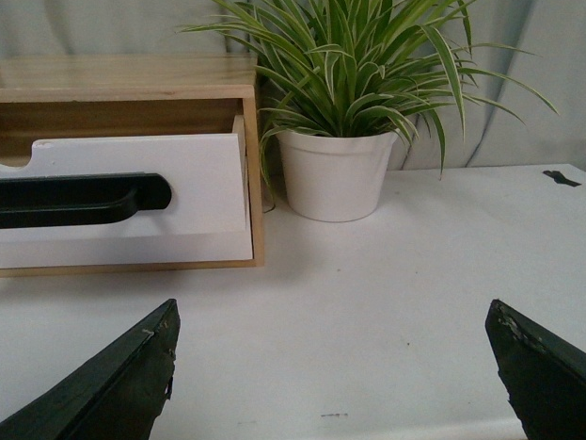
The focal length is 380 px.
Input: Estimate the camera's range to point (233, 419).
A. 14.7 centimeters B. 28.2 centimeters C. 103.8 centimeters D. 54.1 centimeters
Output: B
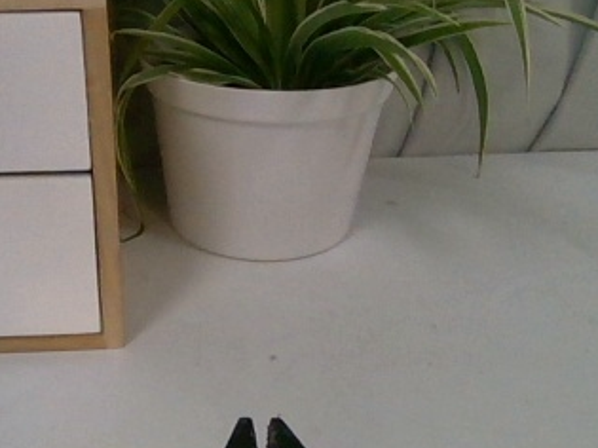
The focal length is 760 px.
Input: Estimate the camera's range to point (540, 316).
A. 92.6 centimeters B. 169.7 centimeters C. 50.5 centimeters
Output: C
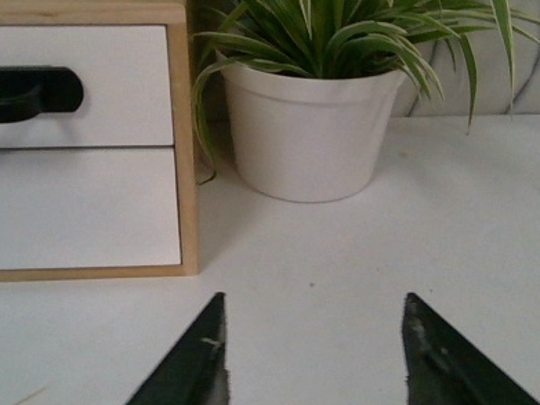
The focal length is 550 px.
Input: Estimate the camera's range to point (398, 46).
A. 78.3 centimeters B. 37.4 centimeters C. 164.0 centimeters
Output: B
